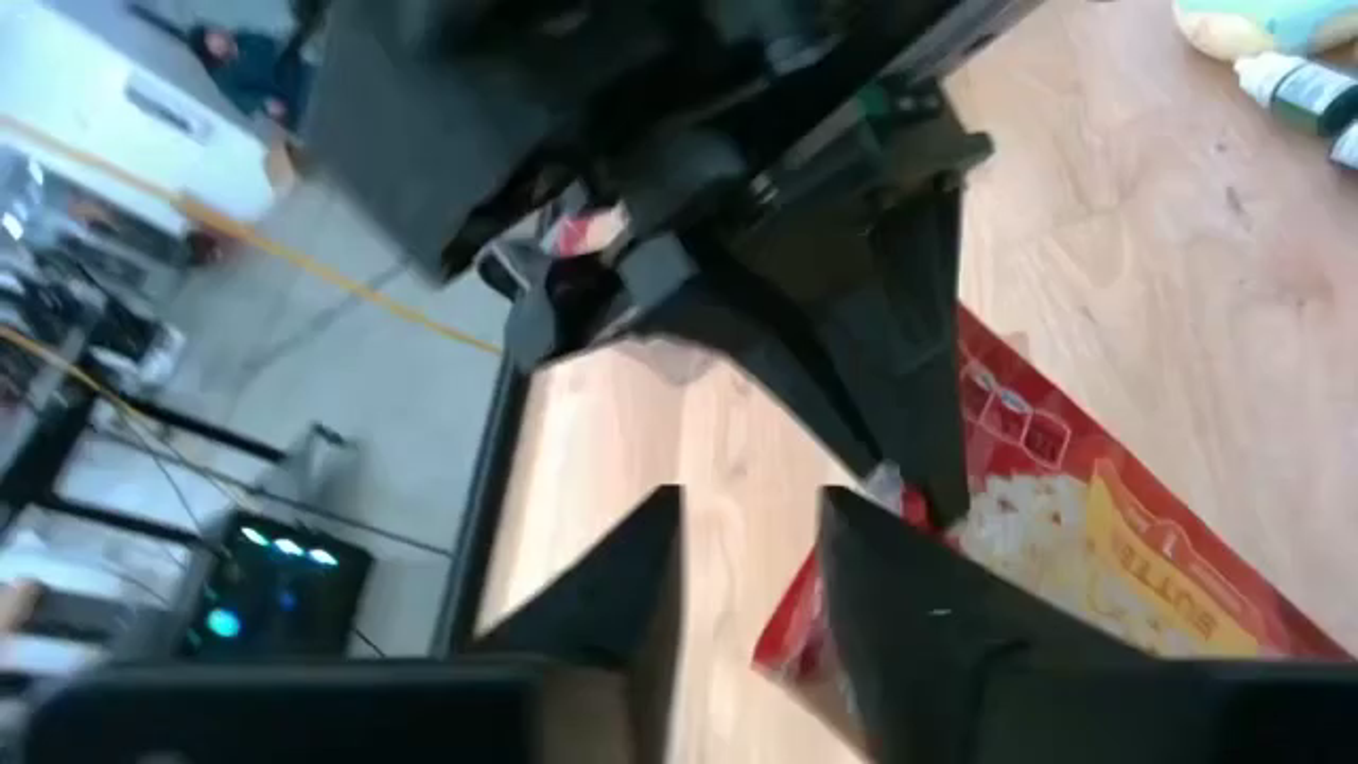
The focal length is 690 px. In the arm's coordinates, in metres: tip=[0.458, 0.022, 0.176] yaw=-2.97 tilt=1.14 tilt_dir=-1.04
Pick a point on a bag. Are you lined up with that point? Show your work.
Bag: pixel (1104, 529)
Going straight down, the gripper lands at: (1060, 722)
Offset right in the picture ≈ 0.040 m
Offset up in the picture ≈ 0.015 m
Picture right, in the arm's axes = (cos(yaw), sin(yaw)) = (cos(-2.97), sin(-2.97)) = (-0.985, -0.171)
Picture up, in the arm's axes = (-sin(yaw), cos(yaw)) = (0.171, -0.985)
Move = offset right * picture right + offset up * picture up = 0.040 * (-0.985, -0.171) + 0.015 * (0.171, -0.985) = (-0.037, -0.022) m
Target = tip + move = (0.458, 0.022) + (-0.037, -0.022) = (0.421, 0.000) m
Distance to move = sqrt((-0.037)^2 + (-0.022)^2) = 0.043 m
Lined up (within 0.02 m)? 0.043 >= 0.02, so no
